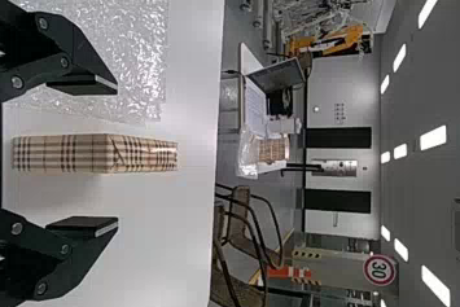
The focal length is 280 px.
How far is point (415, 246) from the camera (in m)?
5.602
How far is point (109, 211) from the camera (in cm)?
36.9
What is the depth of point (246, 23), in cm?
368.8
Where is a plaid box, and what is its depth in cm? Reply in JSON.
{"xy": [103, 153], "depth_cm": 21.1}
